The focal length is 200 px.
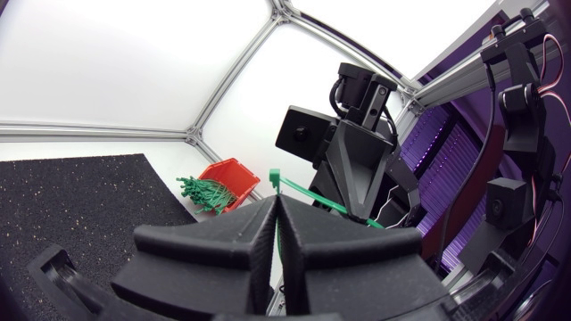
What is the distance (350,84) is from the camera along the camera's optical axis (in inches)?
9.08

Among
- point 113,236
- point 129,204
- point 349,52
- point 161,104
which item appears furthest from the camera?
point 349,52

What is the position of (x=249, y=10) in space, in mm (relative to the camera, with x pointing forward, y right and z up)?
(694, -114, 557)

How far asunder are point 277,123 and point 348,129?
2.337 feet

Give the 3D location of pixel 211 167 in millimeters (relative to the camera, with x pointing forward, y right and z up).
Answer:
(620, -208, -70)

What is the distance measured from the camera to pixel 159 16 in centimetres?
42.3

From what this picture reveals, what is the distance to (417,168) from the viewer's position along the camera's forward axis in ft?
6.94

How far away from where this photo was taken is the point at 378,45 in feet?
1.96

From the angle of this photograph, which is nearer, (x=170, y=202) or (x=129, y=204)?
(x=129, y=204)

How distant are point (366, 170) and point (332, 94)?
0.13m

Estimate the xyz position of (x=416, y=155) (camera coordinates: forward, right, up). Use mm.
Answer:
(2149, 1778, -131)

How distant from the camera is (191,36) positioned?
1.906 ft

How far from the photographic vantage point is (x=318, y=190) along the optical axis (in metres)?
0.16

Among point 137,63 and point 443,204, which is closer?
point 137,63

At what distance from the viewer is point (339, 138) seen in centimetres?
14.6

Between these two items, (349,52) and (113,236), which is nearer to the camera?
(113,236)

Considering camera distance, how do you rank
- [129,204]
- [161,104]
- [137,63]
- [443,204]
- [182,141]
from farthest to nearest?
1. [443,204]
2. [182,141]
3. [161,104]
4. [137,63]
5. [129,204]

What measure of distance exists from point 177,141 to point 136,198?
1.558ft

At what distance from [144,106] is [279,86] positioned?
1.827ft

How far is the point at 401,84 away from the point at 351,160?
74.3 centimetres

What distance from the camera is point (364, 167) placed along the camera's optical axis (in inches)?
5.62

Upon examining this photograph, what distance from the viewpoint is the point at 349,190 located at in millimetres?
109

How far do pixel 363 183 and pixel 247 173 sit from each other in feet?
2.22
